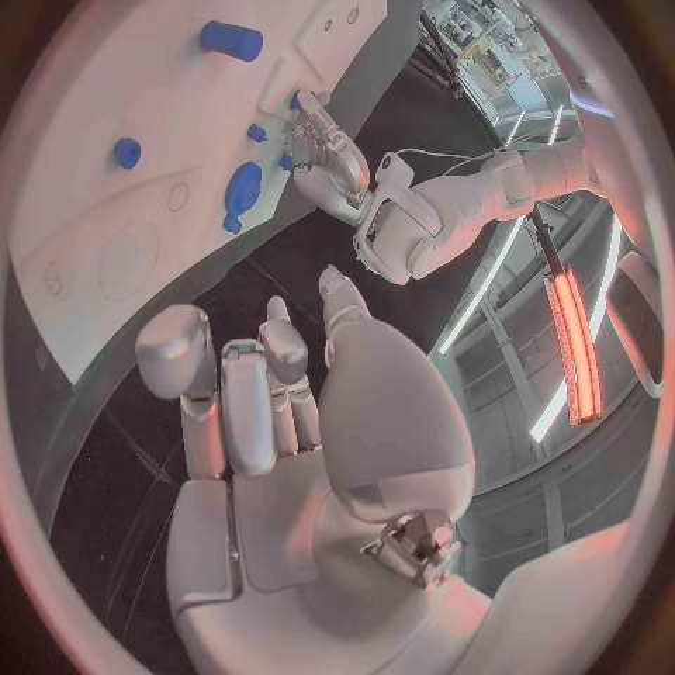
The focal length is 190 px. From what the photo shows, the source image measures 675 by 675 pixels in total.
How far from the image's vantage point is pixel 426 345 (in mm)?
1260

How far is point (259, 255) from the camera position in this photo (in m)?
0.970

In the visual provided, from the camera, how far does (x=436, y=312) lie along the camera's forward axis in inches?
46.56

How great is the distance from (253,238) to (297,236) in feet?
2.189

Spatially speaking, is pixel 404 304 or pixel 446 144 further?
pixel 404 304

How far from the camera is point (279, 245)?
97.1cm

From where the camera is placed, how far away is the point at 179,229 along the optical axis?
145 millimetres

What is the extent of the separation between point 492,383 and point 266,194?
3084 mm

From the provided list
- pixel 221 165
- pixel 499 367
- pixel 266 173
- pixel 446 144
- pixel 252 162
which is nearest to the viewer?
pixel 221 165

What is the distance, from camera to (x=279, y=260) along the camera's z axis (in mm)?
996

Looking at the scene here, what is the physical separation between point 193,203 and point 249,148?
8.7 cm

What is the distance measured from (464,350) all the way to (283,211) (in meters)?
3.254

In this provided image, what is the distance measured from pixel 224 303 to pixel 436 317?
1276 millimetres

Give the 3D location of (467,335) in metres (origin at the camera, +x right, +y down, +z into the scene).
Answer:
(2.309, -0.027, 2.705)

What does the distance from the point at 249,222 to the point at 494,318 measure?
296.1 centimetres

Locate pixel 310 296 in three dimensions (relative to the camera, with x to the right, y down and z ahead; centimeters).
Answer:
(-11.8, -19.2, 108.4)

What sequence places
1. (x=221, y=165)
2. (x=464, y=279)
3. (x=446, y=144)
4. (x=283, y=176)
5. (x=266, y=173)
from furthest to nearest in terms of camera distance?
(x=464, y=279) > (x=446, y=144) > (x=283, y=176) > (x=266, y=173) > (x=221, y=165)

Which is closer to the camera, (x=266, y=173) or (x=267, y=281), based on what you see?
(x=266, y=173)

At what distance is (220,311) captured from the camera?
27.88 inches

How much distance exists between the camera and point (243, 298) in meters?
0.812

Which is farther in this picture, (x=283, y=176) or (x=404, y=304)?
(x=404, y=304)

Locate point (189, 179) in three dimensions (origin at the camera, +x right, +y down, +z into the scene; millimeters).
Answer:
(-129, -115, 121)

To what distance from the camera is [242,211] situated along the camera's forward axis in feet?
0.717
